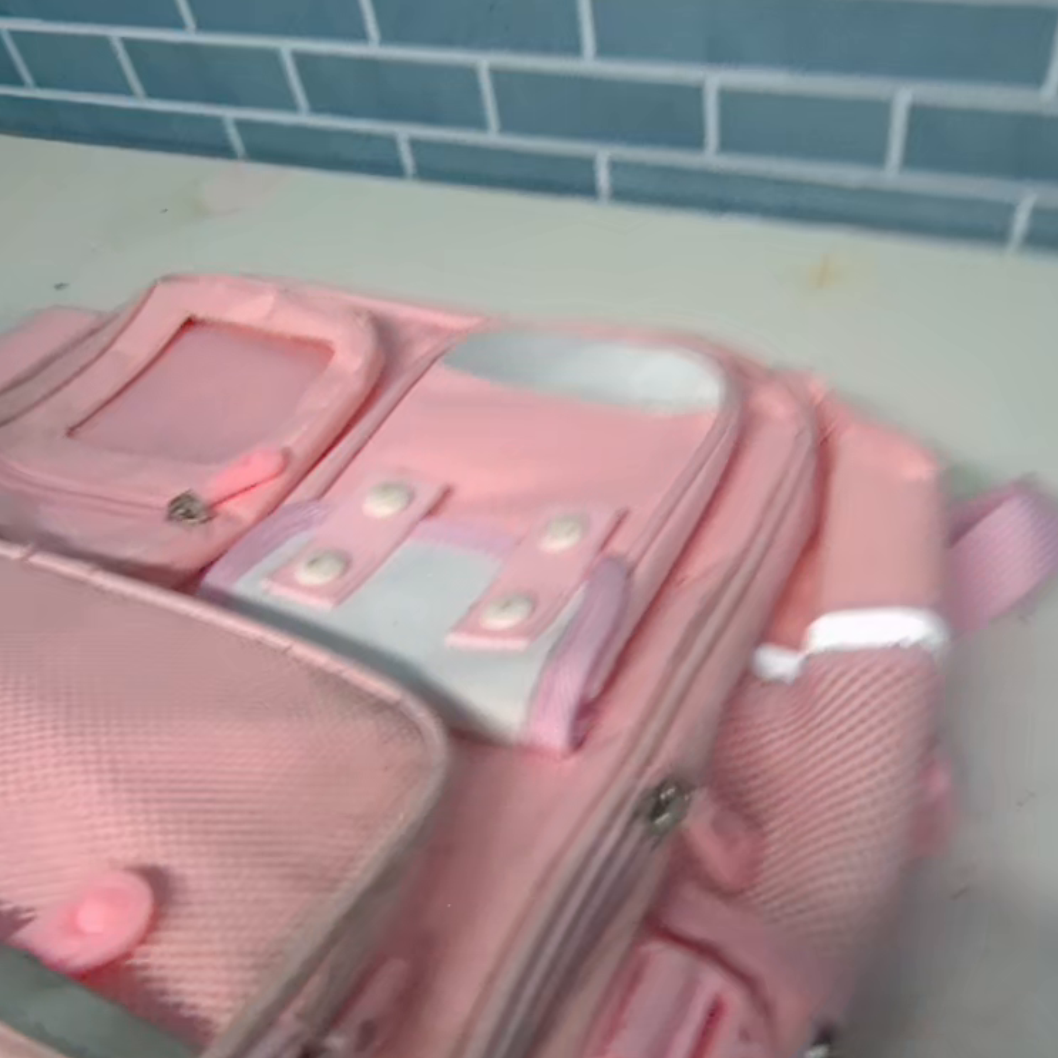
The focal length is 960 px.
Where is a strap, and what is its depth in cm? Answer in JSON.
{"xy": [1013, 533], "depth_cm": 32.7}
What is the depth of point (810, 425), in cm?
29.9
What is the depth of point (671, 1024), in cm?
19.2
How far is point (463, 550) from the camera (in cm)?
26.4
